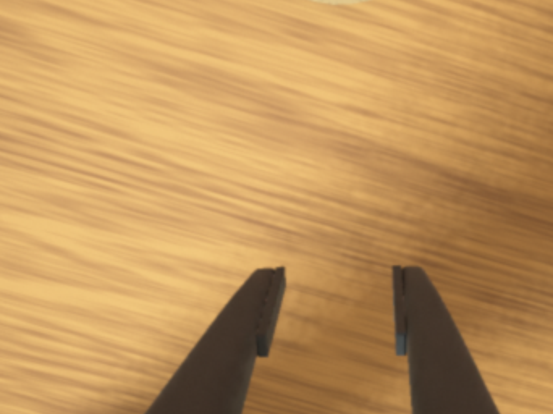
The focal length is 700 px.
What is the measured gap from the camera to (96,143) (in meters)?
0.391

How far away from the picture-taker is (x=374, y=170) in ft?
1.229

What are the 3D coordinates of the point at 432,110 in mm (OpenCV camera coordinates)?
(81, -50, 358)

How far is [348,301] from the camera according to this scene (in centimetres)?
40.6

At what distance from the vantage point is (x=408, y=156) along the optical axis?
369 millimetres

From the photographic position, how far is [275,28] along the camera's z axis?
35.4 cm

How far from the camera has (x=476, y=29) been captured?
1.114ft

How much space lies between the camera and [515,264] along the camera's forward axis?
38.3 centimetres

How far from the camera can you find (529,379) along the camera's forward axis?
40.8 centimetres

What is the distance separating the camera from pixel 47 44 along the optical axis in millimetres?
375
